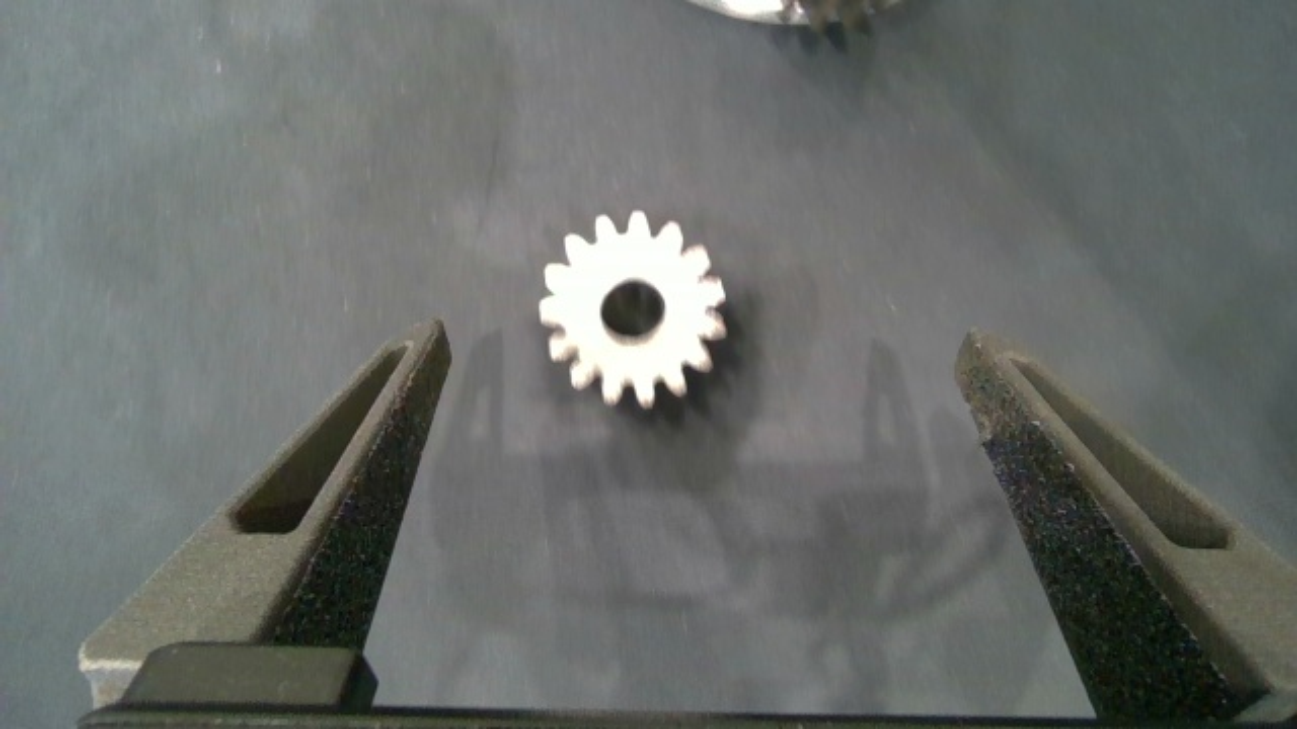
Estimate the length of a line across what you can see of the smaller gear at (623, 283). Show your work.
Physical size ≈ 4.0 cm
Edges: (600, 217), (658, 381)
Size in pixels = √((658 − 600)² + (381 − 217)²) = 174 px
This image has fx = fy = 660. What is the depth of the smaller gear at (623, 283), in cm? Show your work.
Distance from the camera = focal length × physical size / size in pixels = 660 × 4.0 / 174 = 15.2 cm
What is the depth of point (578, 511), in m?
0.178
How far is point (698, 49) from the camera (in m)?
0.170
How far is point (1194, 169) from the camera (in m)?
0.181
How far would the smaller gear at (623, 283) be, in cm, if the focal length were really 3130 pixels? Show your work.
Distance from the camera = focal length × physical size / size in pixels = 3130 × 4.0 / 174 = 72.0 cm
